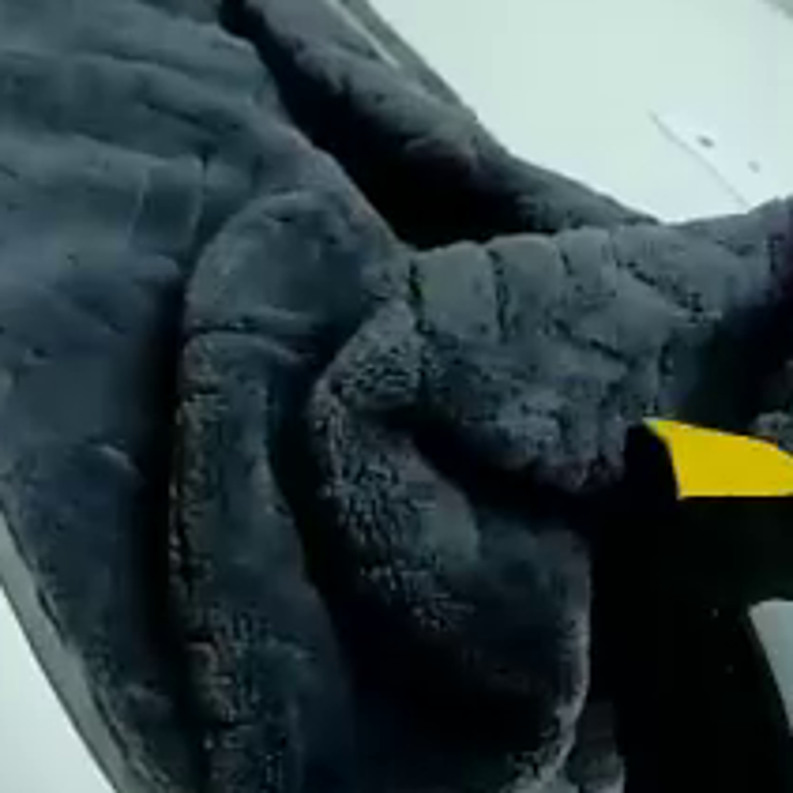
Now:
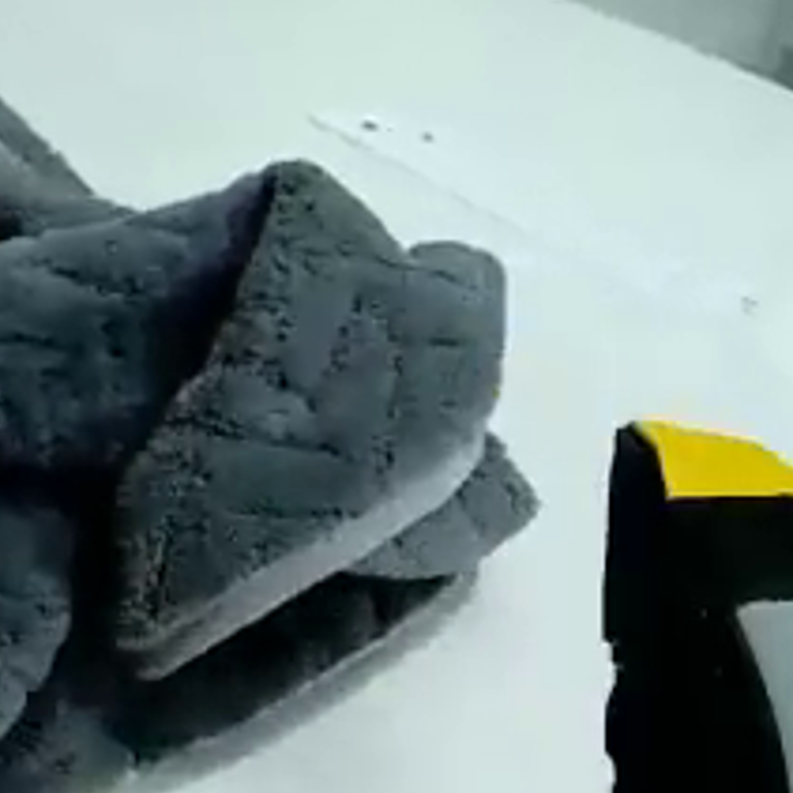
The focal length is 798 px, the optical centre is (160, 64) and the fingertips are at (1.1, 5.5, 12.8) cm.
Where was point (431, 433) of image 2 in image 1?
out of view
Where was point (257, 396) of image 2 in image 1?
out of view
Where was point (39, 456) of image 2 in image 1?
[574, 477]
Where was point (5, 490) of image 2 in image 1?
[524, 512]
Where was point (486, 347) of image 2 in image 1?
out of view
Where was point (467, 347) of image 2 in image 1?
out of view
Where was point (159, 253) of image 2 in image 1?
[717, 271]
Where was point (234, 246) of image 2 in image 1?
[777, 276]
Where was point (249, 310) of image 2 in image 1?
out of view
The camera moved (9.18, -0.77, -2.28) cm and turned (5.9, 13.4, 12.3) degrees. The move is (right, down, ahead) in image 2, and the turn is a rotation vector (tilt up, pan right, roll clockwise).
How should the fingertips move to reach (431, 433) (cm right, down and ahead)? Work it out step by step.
Match in image 1: out of view, so can't triangulate
Estimated depth: about 13.4 cm
Right of the camera: about 5.2 cm
Down from the camera: about 7.0 cm
Offset = (right, down, depth) - fingertips = (5.2, 7.0, 13.4) - (1.1, 5.5, 12.8) = (4.1, 1.5, 0.6) cm
Would closing now pinch that exact spot? maybe
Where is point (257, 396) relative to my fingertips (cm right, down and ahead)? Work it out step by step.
Match in image 1: out of view, so can't triangulate
Estimated depth: about 13.8 cm
Right of the camera: about 1.8 cm
Down from the camera: about 6.2 cm
Offset = (right, down, depth) - fingertips = (1.8, 6.2, 13.8) - (1.1, 5.5, 12.8) = (0.7, 0.7, 1.0) cm
Would closing now pinch that exact spot? maybe
